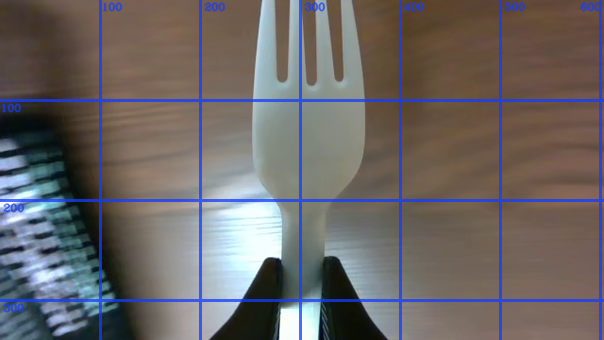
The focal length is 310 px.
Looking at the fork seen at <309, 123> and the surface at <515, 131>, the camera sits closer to the fork seen at <309, 123>.
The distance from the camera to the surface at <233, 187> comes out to 0.24 m.
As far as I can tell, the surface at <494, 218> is 0.21 m from the camera.
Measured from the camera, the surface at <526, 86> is 0.19 m away.
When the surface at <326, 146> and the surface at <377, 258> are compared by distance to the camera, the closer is the surface at <326, 146>.
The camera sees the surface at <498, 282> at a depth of 0.23 m.
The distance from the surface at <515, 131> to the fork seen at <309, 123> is 0.17 m.
